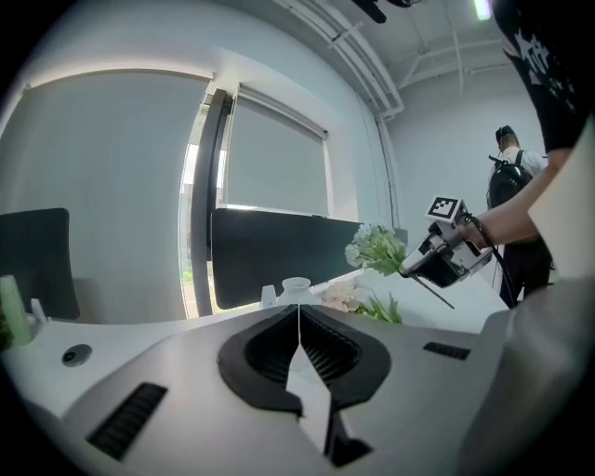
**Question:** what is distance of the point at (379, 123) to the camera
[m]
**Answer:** 1.483

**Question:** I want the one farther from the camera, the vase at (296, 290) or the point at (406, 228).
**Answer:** point at (406, 228)

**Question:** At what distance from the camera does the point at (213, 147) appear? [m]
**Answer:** 0.516

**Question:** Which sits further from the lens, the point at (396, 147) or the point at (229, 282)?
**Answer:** point at (396, 147)

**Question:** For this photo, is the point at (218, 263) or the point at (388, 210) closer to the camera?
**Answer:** point at (218, 263)

